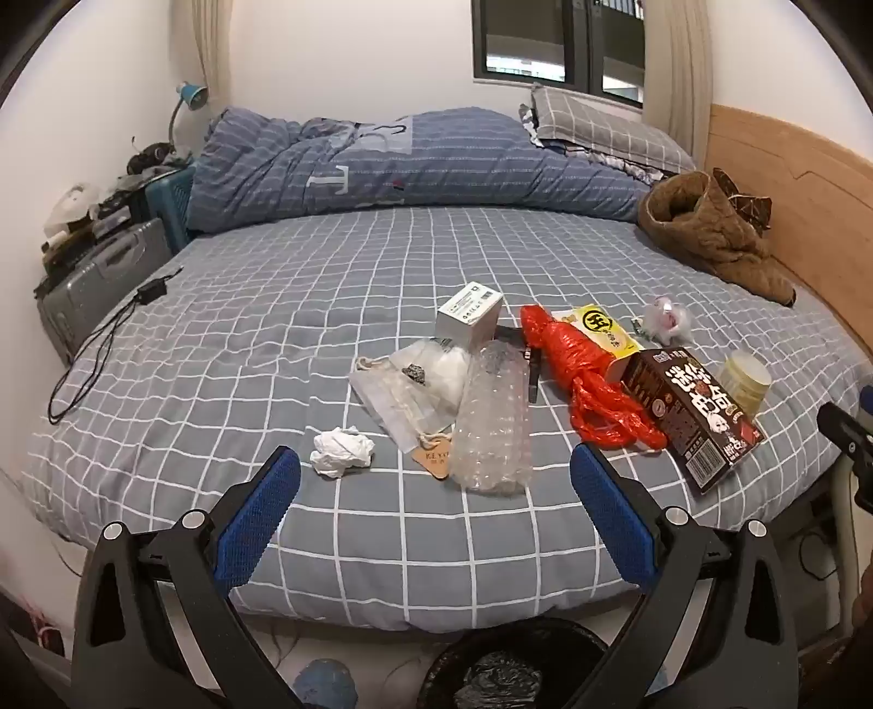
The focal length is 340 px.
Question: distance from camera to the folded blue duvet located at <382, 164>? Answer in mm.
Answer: 821 mm

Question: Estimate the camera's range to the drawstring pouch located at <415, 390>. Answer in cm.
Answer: 29.9 cm

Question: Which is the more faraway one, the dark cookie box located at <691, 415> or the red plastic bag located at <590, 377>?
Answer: the red plastic bag

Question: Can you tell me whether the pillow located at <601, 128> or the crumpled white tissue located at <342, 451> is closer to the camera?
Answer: the crumpled white tissue

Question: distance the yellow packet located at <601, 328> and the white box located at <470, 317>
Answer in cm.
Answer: 20.3 cm

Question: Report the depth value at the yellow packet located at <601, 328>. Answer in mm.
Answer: 405 mm

